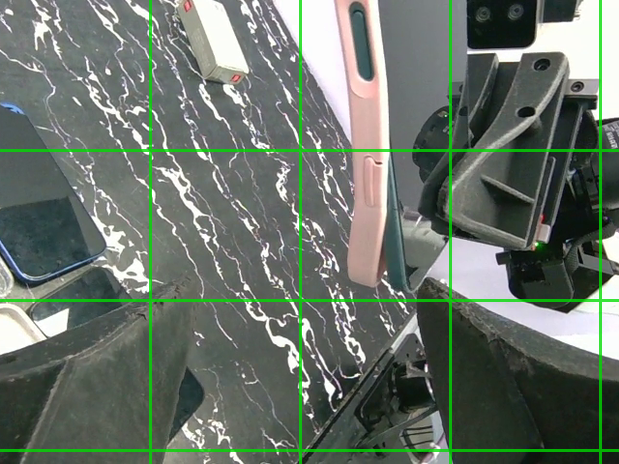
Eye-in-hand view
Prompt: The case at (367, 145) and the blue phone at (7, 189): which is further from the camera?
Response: the blue phone

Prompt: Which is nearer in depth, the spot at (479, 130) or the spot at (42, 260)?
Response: the spot at (479, 130)

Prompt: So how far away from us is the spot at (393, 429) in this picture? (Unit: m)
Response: 0.482 metres

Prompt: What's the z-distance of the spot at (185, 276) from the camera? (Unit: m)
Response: 0.404 metres

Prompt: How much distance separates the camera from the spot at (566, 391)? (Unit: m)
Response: 0.061 metres

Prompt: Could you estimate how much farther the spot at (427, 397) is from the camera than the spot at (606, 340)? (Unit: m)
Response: 0.083 metres

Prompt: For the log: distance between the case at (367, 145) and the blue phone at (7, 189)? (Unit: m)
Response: 0.310 metres

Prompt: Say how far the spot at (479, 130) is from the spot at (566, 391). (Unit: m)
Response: 0.165 metres

